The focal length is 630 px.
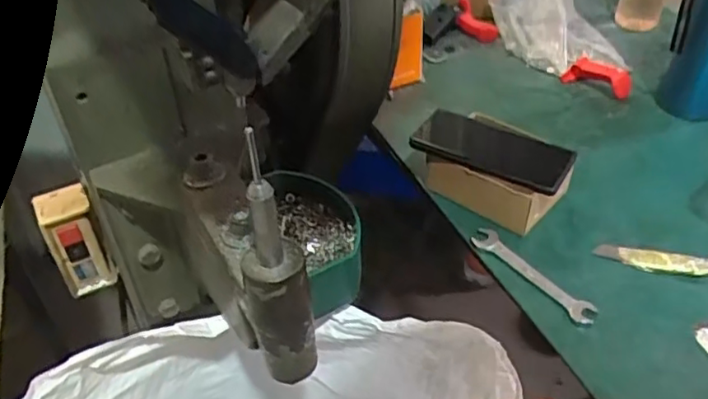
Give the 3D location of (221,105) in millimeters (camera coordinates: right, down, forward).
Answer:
(-114, -80, 539)

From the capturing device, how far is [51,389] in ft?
1.509

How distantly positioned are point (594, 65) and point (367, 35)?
488 mm

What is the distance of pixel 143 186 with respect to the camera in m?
0.485

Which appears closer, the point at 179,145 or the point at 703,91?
the point at 179,145

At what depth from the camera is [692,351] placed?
56.7 cm

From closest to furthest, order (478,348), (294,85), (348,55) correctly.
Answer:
(478,348) < (348,55) < (294,85)

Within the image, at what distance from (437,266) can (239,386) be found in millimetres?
1191

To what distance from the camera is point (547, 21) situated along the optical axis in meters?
1.061

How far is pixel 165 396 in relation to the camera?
1.940ft

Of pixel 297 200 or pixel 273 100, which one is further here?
pixel 273 100

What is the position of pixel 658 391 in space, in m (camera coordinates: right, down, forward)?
(0.254, 0.161, 0.525)

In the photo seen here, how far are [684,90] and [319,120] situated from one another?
481 mm

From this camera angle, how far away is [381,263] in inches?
71.27

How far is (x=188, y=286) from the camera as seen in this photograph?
0.620 metres

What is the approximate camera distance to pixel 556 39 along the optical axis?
3.311 ft

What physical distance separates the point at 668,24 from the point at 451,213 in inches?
24.30

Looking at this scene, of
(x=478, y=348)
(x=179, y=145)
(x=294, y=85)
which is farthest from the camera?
(x=294, y=85)

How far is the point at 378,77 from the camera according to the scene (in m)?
0.708

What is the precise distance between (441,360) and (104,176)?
310 millimetres

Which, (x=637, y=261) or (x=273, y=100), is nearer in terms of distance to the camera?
(x=637, y=261)

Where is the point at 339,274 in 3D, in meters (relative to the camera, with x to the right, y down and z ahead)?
(-0.012, 0.060, 0.509)

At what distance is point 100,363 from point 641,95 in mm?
794
